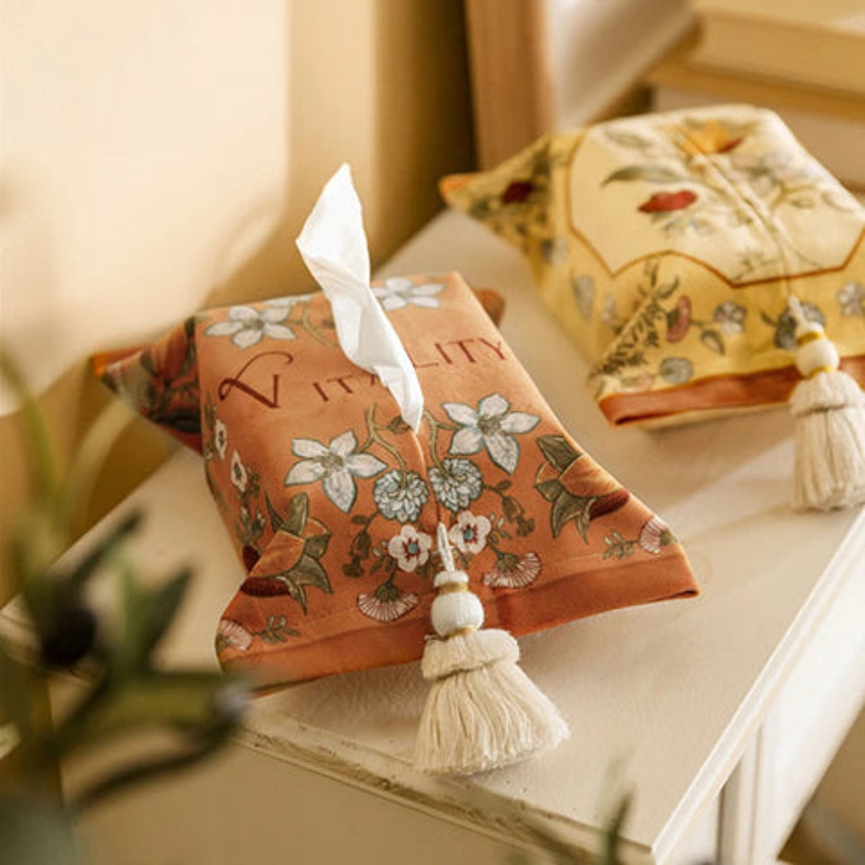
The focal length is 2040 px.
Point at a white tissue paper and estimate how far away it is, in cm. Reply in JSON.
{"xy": [355, 292], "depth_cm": 81.1}
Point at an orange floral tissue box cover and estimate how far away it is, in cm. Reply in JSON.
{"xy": [388, 480], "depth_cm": 78.7}
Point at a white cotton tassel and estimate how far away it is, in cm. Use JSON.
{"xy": [476, 689], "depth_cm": 74.1}
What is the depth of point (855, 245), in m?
0.91
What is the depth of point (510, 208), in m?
1.02
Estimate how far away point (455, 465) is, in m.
0.80
